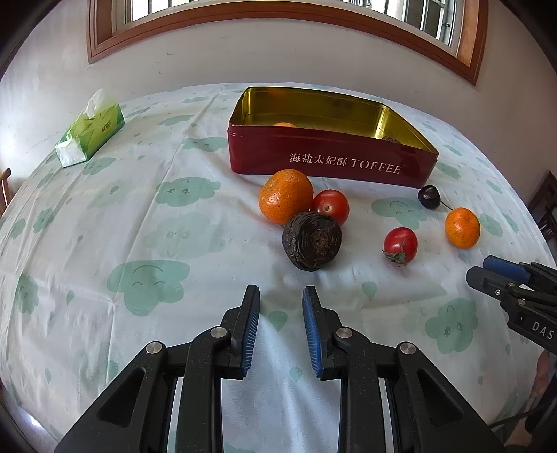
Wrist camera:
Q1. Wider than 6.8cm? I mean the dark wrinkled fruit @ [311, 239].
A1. no

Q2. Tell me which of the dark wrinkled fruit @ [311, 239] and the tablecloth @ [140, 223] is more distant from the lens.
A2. The tablecloth is the more distant one.

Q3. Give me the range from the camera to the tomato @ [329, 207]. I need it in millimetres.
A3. I'd estimate 148mm.

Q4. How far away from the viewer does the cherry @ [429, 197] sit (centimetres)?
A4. Depth: 18.6cm.

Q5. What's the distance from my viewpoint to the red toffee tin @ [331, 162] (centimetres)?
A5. The camera is 19.6cm from the red toffee tin @ [331, 162].

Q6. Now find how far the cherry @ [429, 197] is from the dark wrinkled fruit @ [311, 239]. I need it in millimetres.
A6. Roughly 158mm.

